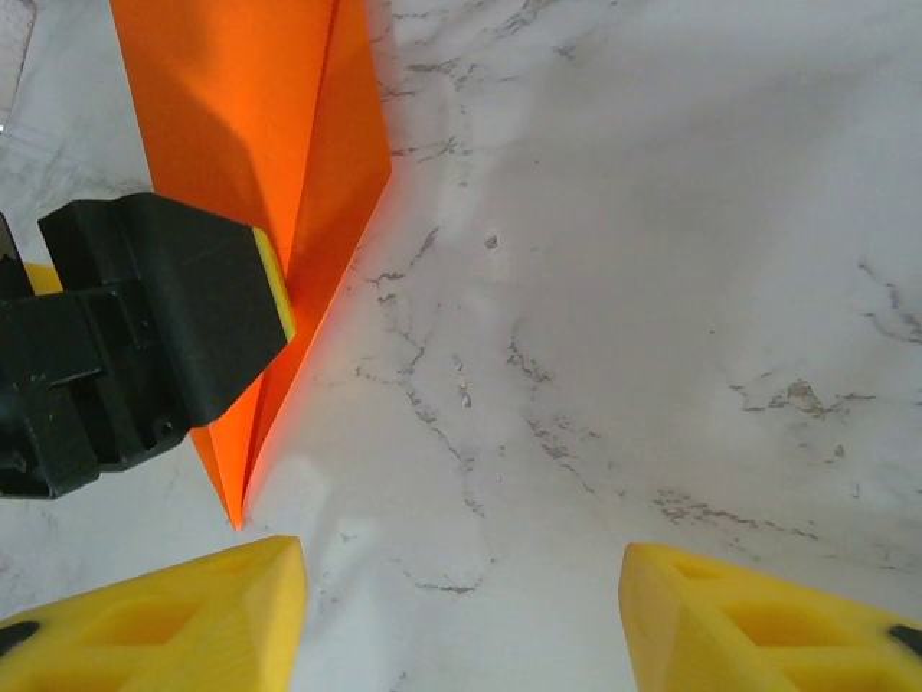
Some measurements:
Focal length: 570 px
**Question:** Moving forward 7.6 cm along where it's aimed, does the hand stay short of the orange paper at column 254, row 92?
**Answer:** Yes.

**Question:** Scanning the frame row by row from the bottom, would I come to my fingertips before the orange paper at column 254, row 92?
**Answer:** Yes.

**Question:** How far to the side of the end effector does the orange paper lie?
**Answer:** Approximately 7.2 cm to the left.

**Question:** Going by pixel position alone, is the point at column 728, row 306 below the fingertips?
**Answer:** No.

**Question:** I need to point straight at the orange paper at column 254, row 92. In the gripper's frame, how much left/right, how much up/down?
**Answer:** Move 7.2 cm to the left and 7.1 cm up.

